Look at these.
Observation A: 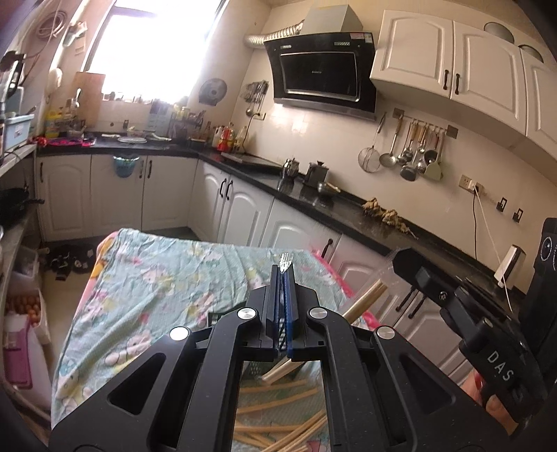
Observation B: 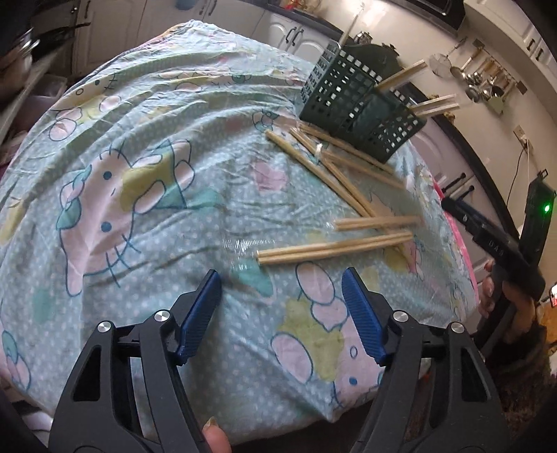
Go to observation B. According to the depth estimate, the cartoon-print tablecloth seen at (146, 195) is 0.12 m from the camera.
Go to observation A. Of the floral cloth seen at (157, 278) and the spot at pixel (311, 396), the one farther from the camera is the floral cloth seen at (157, 278).
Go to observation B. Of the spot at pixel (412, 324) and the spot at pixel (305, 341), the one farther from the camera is the spot at pixel (305, 341).
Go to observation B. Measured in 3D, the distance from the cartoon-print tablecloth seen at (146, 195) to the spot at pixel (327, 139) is 0.23 m.
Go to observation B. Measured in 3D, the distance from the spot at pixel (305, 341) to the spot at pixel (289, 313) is 0.02 m.
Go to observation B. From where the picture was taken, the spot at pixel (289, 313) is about 0.12 m away.
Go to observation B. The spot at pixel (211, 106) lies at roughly 0.19 m from the camera.
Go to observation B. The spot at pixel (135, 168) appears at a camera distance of 0.12 m.
